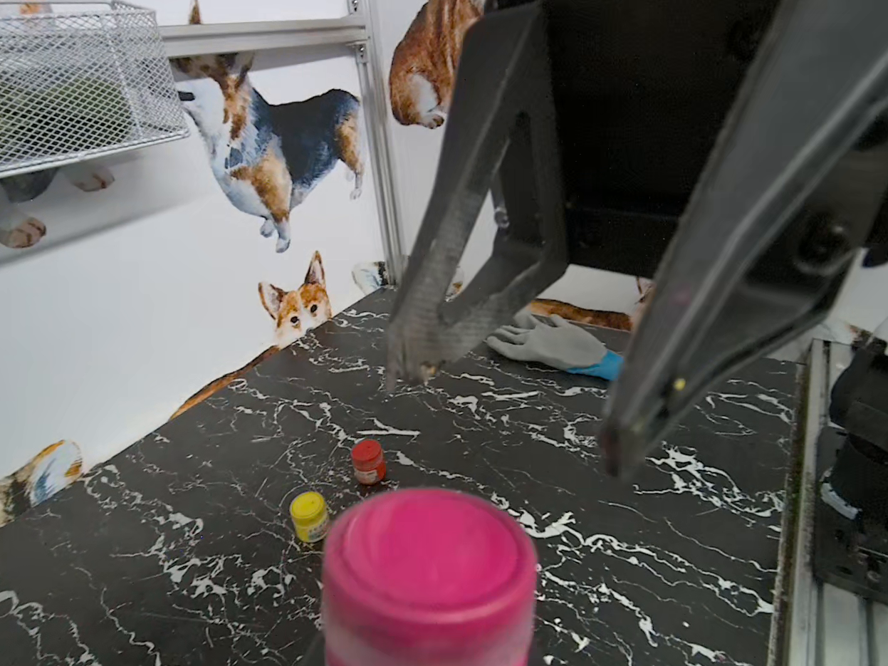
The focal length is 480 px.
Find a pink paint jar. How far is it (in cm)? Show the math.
Pixel: (428, 576)
Edges: (326, 652), (526, 656)
Size in the image = √((526 − 326)² + (656 − 652)²) = 200 px
Actual size ≈ 2.7 cm
Depth = focal length × actual size / size in the image = 480 × 2.7 / 200 = 6.5 cm
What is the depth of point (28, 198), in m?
0.537
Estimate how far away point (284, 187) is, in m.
0.795
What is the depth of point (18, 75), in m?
0.423
